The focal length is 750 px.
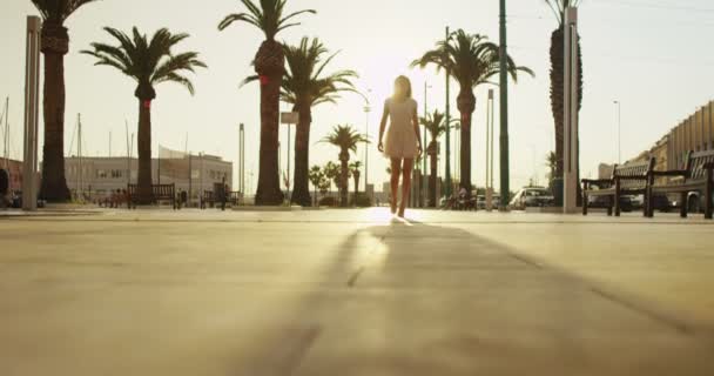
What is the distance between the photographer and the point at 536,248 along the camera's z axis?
4.22 meters

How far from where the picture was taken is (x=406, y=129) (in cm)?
1041

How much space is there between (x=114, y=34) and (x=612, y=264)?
33.5 m

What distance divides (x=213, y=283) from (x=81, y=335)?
97 centimetres

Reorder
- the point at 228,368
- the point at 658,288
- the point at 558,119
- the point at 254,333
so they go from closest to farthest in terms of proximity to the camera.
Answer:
the point at 228,368 < the point at 254,333 < the point at 658,288 < the point at 558,119

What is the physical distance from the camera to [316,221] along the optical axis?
941 centimetres

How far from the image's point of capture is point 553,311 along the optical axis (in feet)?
5.97

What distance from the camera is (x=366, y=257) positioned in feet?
11.4

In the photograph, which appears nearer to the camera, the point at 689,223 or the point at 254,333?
the point at 254,333

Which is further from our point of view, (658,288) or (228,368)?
(658,288)

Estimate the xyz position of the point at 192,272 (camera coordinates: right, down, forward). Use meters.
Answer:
(-0.61, 0.31, 2.81)

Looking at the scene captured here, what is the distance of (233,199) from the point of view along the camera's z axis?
1807 inches

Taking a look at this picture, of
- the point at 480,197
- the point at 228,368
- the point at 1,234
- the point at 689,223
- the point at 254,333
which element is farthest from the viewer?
the point at 480,197

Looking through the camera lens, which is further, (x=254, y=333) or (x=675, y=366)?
(x=254, y=333)

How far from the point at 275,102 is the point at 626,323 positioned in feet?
83.3

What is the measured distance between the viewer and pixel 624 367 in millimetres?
1215

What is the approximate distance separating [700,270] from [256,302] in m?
1.92

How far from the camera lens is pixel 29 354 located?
1.30 metres

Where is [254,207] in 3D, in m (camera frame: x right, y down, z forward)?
(-3.37, 0.63, 24.69)

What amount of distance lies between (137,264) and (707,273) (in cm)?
226

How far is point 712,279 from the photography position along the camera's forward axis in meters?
2.70

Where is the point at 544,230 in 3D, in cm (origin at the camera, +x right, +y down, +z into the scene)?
(165, 38, 663)

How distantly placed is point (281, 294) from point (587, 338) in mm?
967
